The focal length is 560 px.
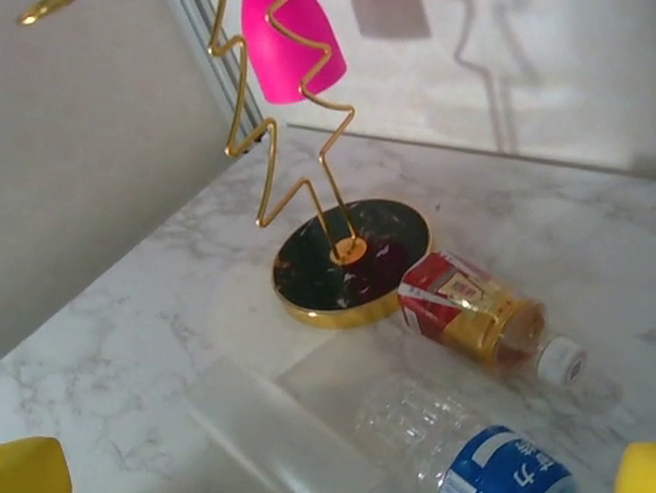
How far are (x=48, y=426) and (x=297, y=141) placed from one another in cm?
45.1

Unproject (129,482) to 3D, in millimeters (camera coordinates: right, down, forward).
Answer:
(-153, 182, 428)

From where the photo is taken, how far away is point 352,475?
0.314 m

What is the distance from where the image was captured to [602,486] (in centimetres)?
31.4

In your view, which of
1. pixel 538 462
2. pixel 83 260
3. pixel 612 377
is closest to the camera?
pixel 538 462

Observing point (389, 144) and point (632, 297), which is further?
point (389, 144)

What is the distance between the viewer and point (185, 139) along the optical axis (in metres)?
0.795

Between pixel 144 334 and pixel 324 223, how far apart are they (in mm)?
213

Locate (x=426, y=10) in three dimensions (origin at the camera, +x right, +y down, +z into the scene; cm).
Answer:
(9.4, -22.4, 53.0)

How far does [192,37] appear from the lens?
2.483 ft

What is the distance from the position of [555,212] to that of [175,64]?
533 mm

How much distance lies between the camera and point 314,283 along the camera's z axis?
0.499 metres

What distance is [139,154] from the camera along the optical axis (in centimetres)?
75.1

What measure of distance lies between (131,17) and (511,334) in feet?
1.989

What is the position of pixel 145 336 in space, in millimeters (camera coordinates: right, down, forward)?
(-181, 89, 555)

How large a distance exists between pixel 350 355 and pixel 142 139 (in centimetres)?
46.0

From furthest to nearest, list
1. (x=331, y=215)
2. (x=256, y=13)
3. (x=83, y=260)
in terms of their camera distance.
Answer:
1. (x=83, y=260)
2. (x=331, y=215)
3. (x=256, y=13)

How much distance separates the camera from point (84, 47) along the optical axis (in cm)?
66.9

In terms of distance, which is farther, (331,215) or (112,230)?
(112,230)

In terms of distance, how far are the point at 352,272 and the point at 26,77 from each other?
17.29 inches

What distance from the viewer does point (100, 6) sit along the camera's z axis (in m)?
0.670

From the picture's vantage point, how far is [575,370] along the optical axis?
0.345 metres

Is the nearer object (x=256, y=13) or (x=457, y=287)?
(x=457, y=287)
